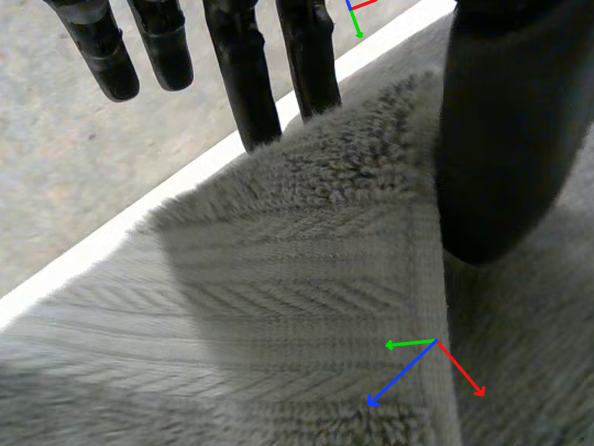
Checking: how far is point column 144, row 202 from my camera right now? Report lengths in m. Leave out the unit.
0.569

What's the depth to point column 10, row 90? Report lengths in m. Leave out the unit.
0.513

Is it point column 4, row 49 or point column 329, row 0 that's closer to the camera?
point column 4, row 49

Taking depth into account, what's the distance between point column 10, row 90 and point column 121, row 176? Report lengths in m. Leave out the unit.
0.159

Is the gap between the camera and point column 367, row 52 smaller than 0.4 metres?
no

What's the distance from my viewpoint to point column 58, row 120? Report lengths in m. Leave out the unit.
0.538

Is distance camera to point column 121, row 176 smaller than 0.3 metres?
no

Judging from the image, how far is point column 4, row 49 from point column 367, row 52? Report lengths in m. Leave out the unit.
0.444

